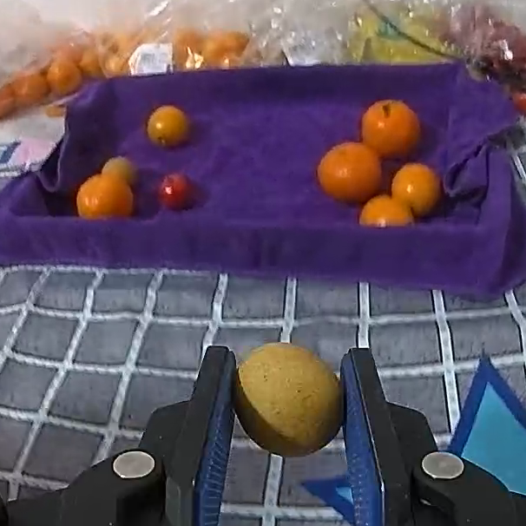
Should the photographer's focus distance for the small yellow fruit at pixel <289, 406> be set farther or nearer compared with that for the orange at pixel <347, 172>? nearer
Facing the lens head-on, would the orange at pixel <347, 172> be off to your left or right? left
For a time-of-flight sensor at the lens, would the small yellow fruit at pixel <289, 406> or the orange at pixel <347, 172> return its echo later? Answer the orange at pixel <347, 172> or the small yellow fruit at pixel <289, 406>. the orange
